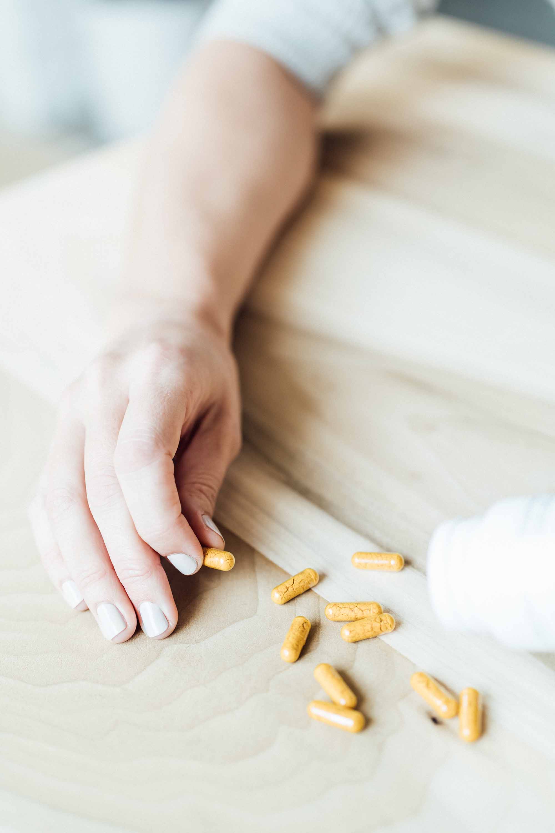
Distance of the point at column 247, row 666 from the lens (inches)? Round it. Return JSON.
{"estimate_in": 14}
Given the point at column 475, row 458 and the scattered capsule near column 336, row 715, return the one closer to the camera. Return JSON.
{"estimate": "scattered capsule near column 336, row 715"}
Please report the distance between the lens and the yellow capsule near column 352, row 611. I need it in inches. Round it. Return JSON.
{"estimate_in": 15}
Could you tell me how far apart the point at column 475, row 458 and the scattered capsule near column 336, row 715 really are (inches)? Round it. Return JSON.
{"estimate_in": 5}
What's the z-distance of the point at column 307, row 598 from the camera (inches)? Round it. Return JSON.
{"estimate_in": 15}
